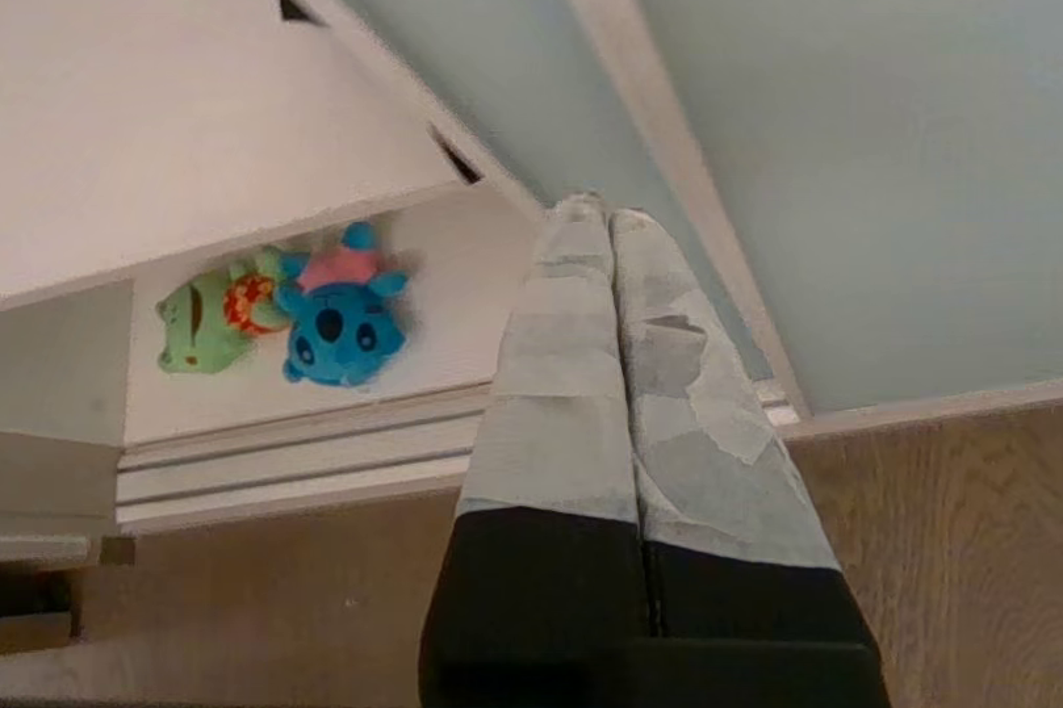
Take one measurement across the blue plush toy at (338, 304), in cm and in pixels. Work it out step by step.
Actual size: about 13.0 cm
Edge pixels: (279, 304), (386, 304)
Apparent size = 386 - 279 = 107 px
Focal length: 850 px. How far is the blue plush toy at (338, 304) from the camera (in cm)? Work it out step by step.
Depth = focal length * actual size / apparent size = 850 * 13.0 / 107 = 103.3 cm
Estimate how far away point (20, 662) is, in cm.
114.8
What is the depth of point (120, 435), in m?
1.098
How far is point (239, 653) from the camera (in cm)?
104.1
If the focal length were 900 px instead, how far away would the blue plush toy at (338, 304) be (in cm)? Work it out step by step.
Depth = focal length * actual size / apparent size = 900 * 13.0 / 107 = 109.3 cm
